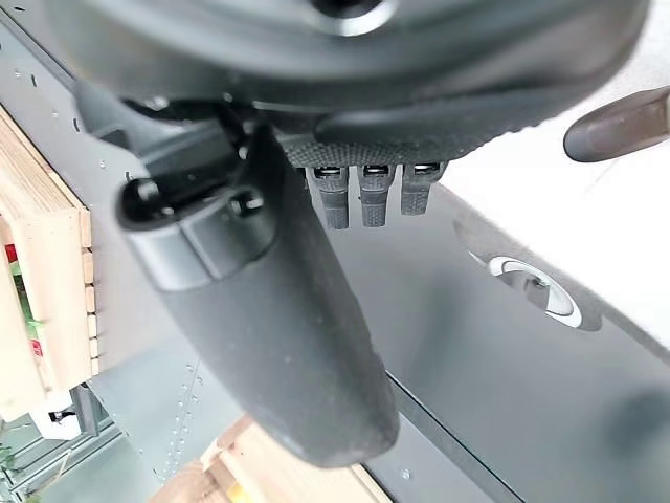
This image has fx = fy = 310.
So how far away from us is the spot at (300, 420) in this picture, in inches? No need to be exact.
3 in
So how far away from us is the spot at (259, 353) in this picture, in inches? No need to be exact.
3 in
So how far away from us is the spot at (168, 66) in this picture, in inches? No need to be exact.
2 in
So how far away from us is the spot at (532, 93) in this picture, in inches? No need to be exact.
2 in
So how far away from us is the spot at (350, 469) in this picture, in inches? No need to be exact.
10 in
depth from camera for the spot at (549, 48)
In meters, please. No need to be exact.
0.04 m
